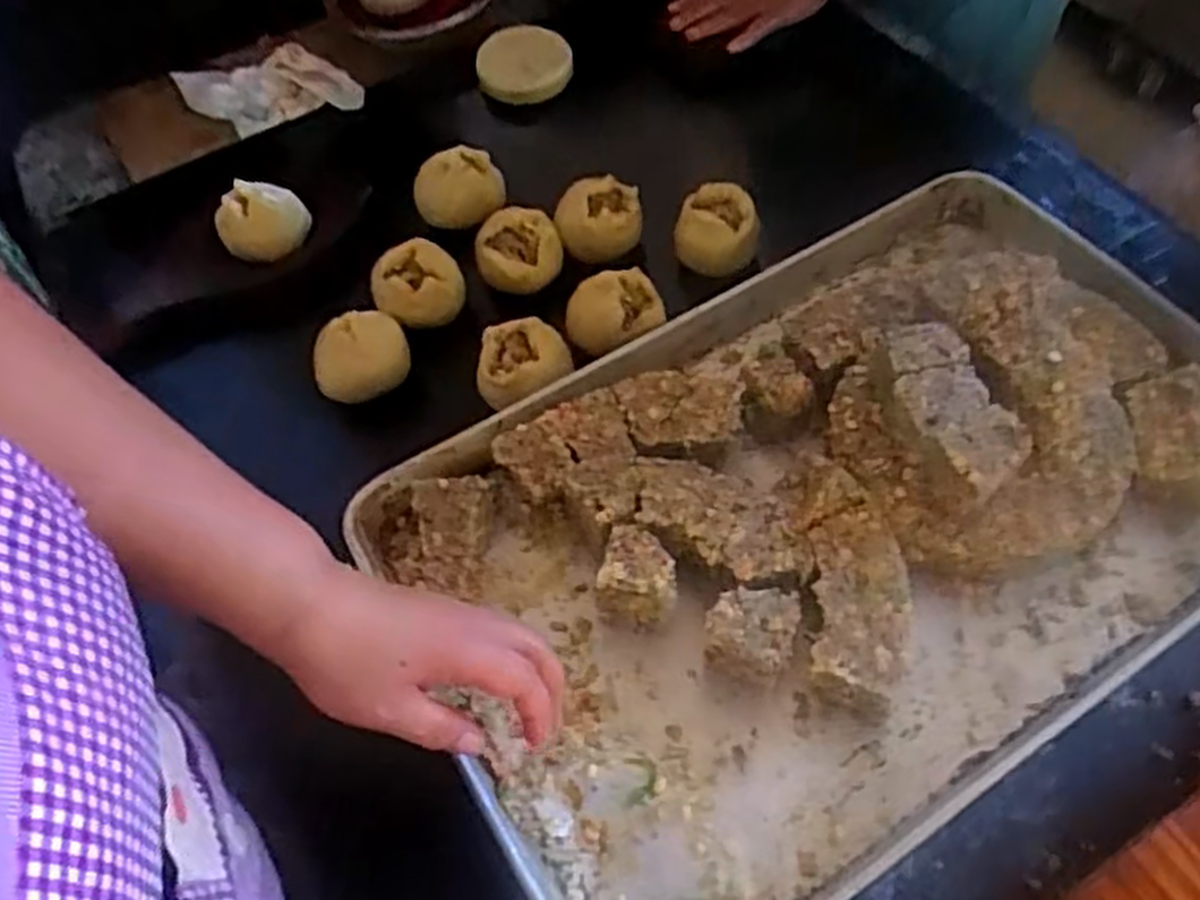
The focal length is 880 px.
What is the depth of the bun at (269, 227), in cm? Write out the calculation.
Edges: (213, 221), (312, 221)
True size ≈ 8.8 cm
Size in the image = 312 - 213 = 99 px
Distance from the camera = focal length × true size / size in the image = 880 × 8.8 / 99 = 78.2 cm
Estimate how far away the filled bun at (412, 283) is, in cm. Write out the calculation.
Edges: (370, 284), (466, 284)
True size ≈ 8.2 cm
Size in the image = 466 - 370 = 96 px
Distance from the camera = focal length × true size / size in the image = 880 × 8.2 / 96 = 75.2 cm
